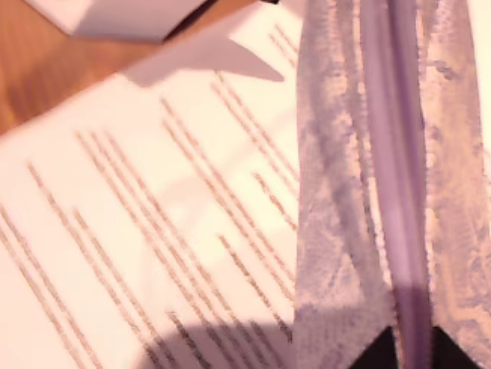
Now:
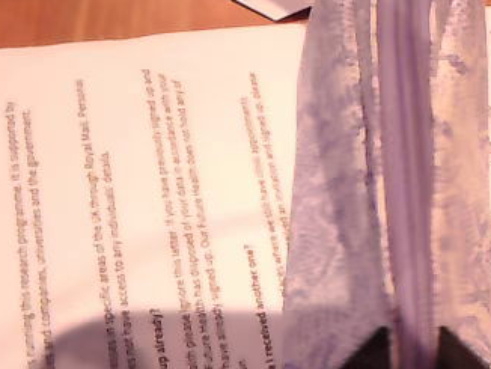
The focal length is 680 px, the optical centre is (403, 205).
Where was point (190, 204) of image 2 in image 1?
[158, 220]
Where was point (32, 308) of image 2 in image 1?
[73, 344]
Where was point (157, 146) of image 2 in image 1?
[112, 186]
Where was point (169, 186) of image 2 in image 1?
[134, 212]
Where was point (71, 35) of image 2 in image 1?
[5, 124]
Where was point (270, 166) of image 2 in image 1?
[207, 164]
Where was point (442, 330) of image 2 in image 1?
moved
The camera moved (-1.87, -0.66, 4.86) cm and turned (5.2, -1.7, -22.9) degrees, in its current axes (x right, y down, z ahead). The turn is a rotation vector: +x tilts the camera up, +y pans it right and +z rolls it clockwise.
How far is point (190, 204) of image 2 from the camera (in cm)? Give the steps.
Same point in image 1: (158, 220)
Lens distortion: small
Without the rotation = (158, 220) rotated by (-5.2, 1.7, 22.9) degrees = (181, 188)
Shift in y = 188 - 204 = -16 px
Pixels from centre = 188 - 205 = -17 px
Depth = (focal length * move down - pixels from centre * move ahead) / shift = (680 * (-0.66) - (-17) * 4.86) / (-16) = (-448.8 - (-82.62)) / (-16) = -366.18 / (-16) = 22.9 cm
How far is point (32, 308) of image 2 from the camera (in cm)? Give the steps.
Same point in image 1: (73, 344)
Lens distortion: small
Without the rotation = (73, 344) rotated by (-5.2, 1.7, 22.9) degrees = (53, 269)
Shift in y = 269 - 308 = -39 px
Pixels from centre = 269 - 205 = 64 px
Depth = (focal length * move down - pixels from centre * move ahead) / shift = (680 * (-0.66) - 64 * 4.86) / (-39) = (-448.8 - 311.04) / (-39) = -759.84 / (-39) = 19.5 cm
